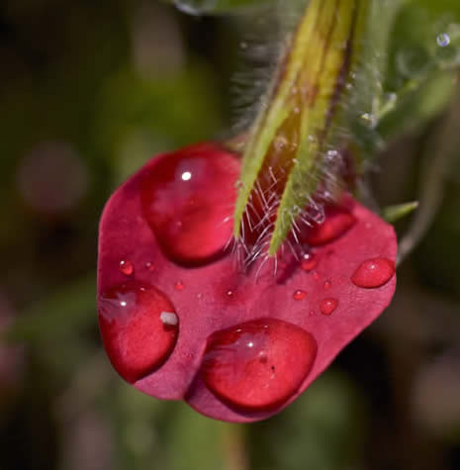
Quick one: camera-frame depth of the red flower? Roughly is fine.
4 centimeters
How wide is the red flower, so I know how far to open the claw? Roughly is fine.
1 centimeter
